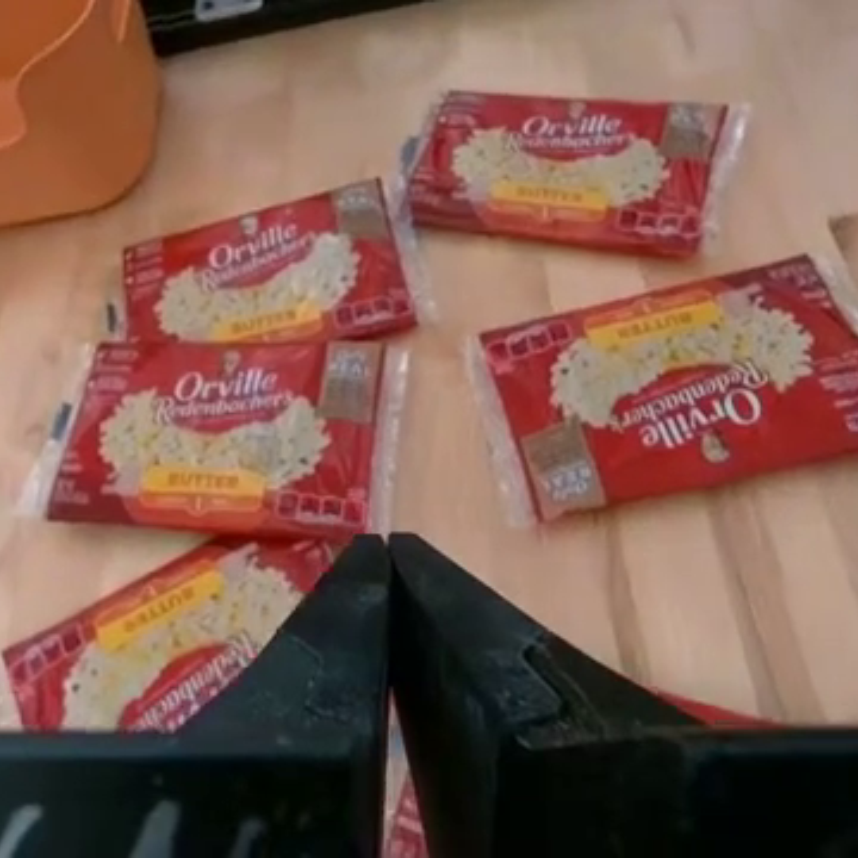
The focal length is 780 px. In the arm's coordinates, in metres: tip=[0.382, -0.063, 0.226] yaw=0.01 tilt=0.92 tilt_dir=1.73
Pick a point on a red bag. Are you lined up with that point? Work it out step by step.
Red bag: pixel (127, 666)
Where the gripper would land if it went straight down: (458, 789)
Error right in the picture ≈ -0.140 m
Error up in the picture ≈ 0.052 m
Picture right, in the arm's axes = (cos(yaw), sin(yaw)) = (cos(0.01), sin(0.01)) = (1.000, 0.010)
Picture up, in the arm's axes = (-sin(yaw), cos(yaw)) = (-0.010, 1.000)
Move = error right * picture right + error up * picture up = -0.140 * (1.000, 0.010) + 0.052 * (-0.010, 1.000) = (-0.141, 0.051) m
Target = tip + move = (0.382, -0.063) + (-0.141, 0.051) = (0.241, -0.012) m
Length of the move = sqrt((-0.141)^2 + 0.051^2) = 0.150 m
Lined up (within 0.02 m)? 0.150 >= 0.02, so no
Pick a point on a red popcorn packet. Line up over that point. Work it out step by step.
Red popcorn packet: pixel (570, 170)
Where the gripper would land if it went straight down: (458, 789)
Error right in the picture ≈ 0.089 m
Error up in the picture ≈ 0.304 m
Picture right, in the arm's axes = (cos(yaw), sin(yaw)) = (cos(0.01), sin(0.01)) = (1.000, 0.010)
Picture up, in the arm's axes = (-sin(yaw), cos(yaw)) = (-0.010, 1.000)
Move = error right * picture right + error up * picture up = 0.089 * (1.000, 0.010) + 0.304 * (-0.010, 1.000) = (0.086, 0.305) m
Target = tip + move = (0.382, -0.063) + (0.086, 0.305) = (0.468, 0.242) m
Length of the move = sqrt(0.086^2 + 0.305^2) = 0.317 m
Lined up already (within 0.02 m)? 0.317 >= 0.02, so no
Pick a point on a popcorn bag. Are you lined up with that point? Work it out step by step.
Popcorn bag: pixel (301, 270)
Where the gripper would land if it went straight down: (458, 789)
Error right in the picture ≈ -0.061 m
Error up in the picture ≈ 0.262 m
Picture right, in the arm's axes = (cos(yaw), sin(yaw)) = (cos(0.01), sin(0.01)) = (1.000, 0.010)
Picture up, in the arm's axes = (-sin(yaw), cos(yaw)) = (-0.010, 1.000)
Move = error right * picture right + error up * picture up = -0.061 * (1.000, 0.010) + 0.262 * (-0.010, 1.000) = (-0.064, 0.261) m
Target = tip + move = (0.382, -0.063) + (-0.064, 0.261) = (0.318, 0.198) m
Length of the move = sqrt((-0.064)^2 + 0.261^2) = 0.269 m
Lined up (within 0.02 m)? 0.269 >= 0.02, so no
